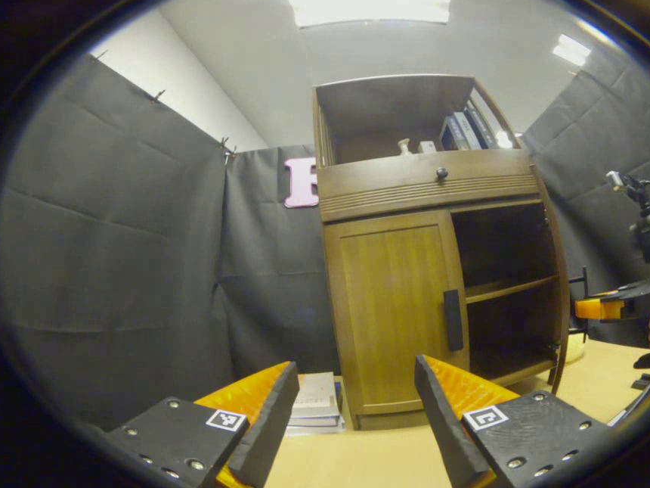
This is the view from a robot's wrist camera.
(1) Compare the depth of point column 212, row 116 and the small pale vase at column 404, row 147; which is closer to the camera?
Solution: That would be the small pale vase at column 404, row 147.
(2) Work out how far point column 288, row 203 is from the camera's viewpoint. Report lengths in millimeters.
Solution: It's about 1375 mm away.
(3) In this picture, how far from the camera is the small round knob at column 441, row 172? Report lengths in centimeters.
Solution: The camera is 52.1 cm from the small round knob at column 441, row 172.
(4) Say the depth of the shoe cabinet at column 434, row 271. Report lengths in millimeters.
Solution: Estimated at 497 mm.
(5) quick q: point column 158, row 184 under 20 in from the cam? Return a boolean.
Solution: false
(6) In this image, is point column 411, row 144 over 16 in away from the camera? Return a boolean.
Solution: true
